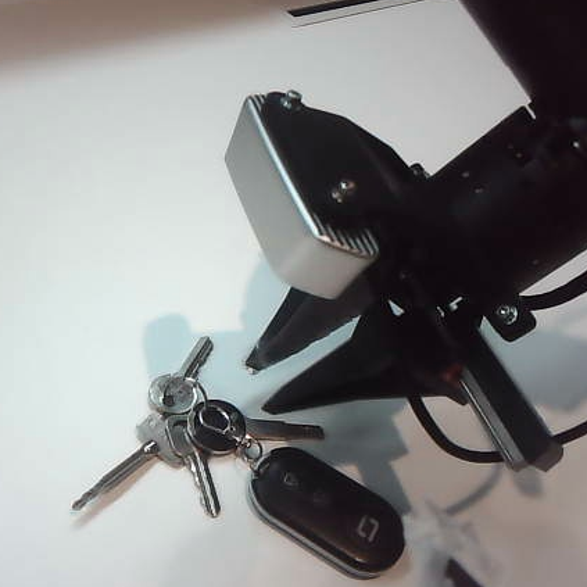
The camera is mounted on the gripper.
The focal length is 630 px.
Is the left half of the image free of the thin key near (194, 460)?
No
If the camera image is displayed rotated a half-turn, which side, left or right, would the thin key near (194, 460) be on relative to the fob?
Right
